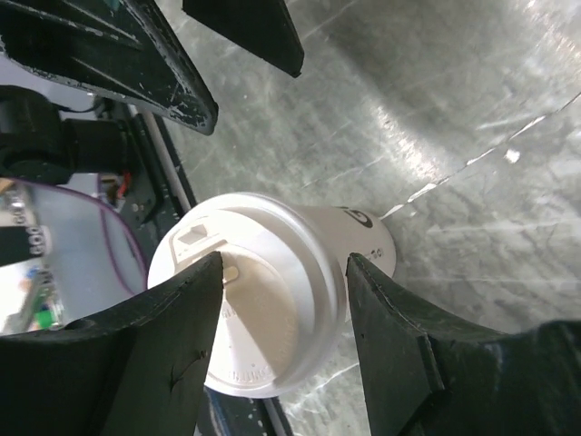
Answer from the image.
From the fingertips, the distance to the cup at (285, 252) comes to 0.6 inches.
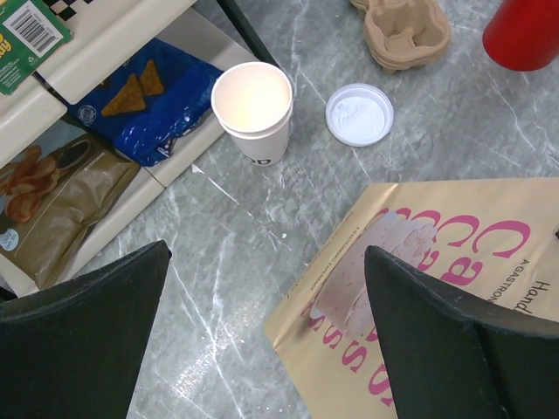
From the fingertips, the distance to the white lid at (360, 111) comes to 15.4 inches.
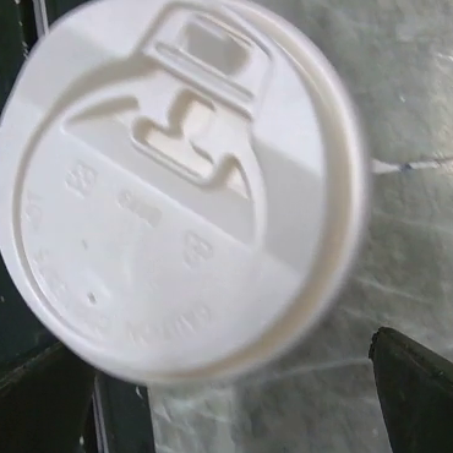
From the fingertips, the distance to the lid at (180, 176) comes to 2.6 inches.
